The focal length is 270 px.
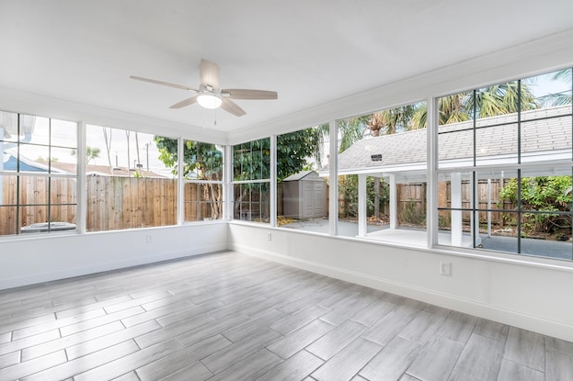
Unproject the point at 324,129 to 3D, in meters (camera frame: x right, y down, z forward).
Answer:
(0.58, -0.93, 4.12)

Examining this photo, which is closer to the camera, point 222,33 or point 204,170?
point 222,33

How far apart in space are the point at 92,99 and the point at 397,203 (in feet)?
14.2

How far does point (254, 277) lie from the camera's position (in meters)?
3.80

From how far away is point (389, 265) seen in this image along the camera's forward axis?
3.24m

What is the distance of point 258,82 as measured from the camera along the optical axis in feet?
10.1

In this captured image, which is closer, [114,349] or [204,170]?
[114,349]

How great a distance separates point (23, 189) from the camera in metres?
3.63

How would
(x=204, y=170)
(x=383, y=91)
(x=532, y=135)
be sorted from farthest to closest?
(x=204, y=170) > (x=383, y=91) > (x=532, y=135)

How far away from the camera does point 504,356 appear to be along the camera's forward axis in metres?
1.97

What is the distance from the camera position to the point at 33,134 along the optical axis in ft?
12.1

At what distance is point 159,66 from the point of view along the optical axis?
2.70 m

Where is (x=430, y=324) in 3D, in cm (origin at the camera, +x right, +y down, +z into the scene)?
(131, 122, 245)

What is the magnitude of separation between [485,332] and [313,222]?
2.52m

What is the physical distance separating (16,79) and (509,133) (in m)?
5.25

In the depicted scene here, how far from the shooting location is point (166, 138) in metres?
5.05

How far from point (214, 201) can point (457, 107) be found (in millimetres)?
4537

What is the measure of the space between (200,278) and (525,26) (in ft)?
14.0

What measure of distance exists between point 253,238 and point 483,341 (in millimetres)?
3694

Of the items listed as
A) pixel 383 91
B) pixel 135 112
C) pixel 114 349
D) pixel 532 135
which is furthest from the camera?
pixel 135 112

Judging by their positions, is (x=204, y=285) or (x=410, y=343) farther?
(x=204, y=285)

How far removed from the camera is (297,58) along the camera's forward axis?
8.47ft

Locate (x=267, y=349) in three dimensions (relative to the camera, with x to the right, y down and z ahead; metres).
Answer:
(-0.15, 1.22, 2.08)
